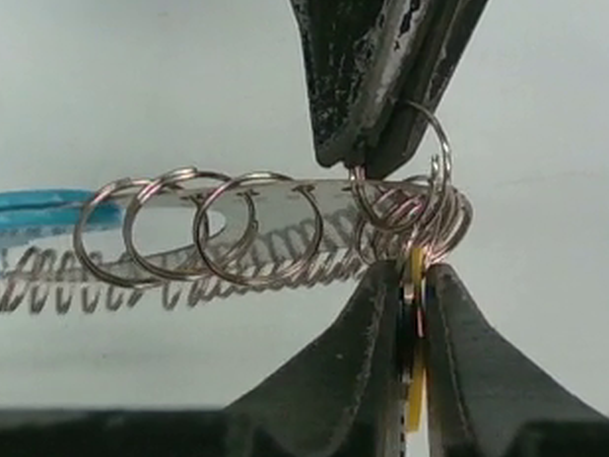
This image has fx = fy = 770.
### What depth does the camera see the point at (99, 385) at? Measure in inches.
16.4 in

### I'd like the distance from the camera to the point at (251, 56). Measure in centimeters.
50.8 cm

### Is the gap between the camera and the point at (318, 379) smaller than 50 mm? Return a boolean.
False

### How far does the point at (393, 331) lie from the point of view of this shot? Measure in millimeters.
112 mm

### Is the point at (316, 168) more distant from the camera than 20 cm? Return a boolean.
True

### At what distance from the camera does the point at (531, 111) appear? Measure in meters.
0.610 m

